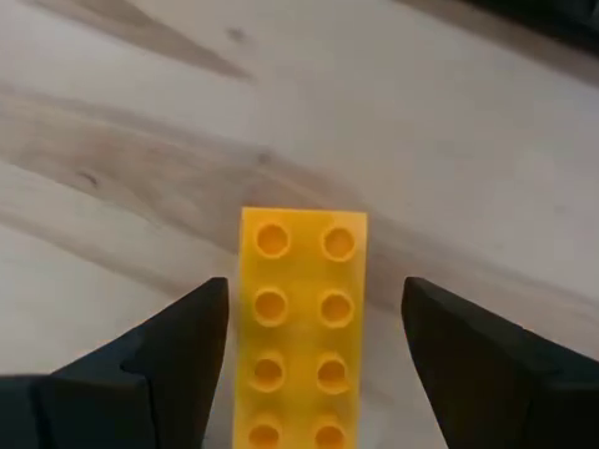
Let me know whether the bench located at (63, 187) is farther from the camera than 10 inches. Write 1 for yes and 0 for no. 0
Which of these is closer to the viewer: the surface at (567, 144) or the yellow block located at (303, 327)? The yellow block located at (303, 327).
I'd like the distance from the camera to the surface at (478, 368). Approximately 2.9 inches.
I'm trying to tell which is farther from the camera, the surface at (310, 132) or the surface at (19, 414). The surface at (310, 132).
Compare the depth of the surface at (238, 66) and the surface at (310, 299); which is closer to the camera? The surface at (310, 299).
